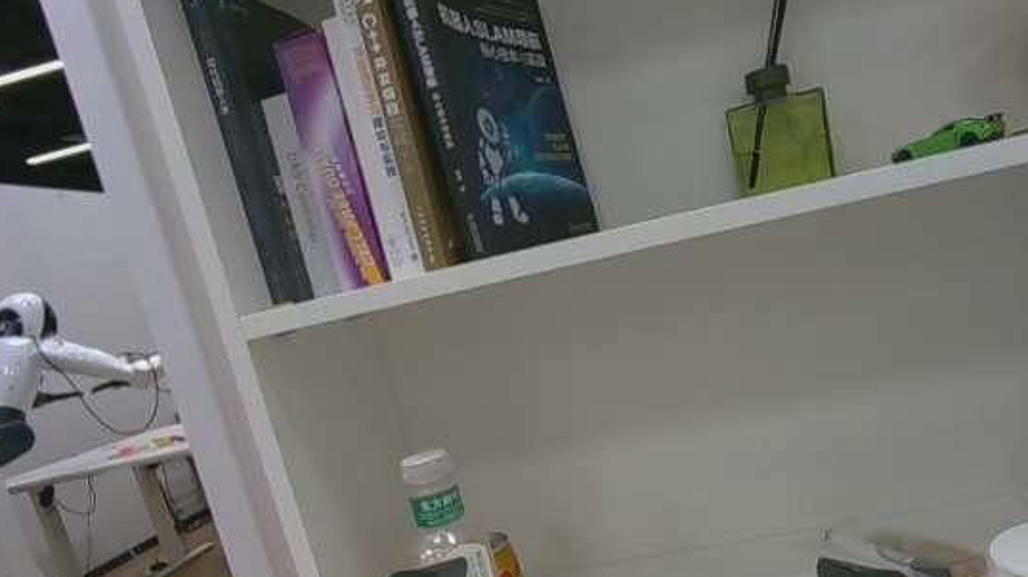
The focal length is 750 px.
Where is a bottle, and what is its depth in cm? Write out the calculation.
Position in the image: (778, 132)
Edge pixels: (731, 136), (826, 117)
Apparent size = sqrt((826 - 731)^2 + (136 - 117)^2) = 97 px
Real size ≈ 8.5 cm
Distance = focal length * real size / apparent size = 750 * 8.5 / 97 = 65.7 cm
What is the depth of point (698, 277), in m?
0.745
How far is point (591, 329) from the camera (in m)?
0.768
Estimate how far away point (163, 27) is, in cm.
53.5
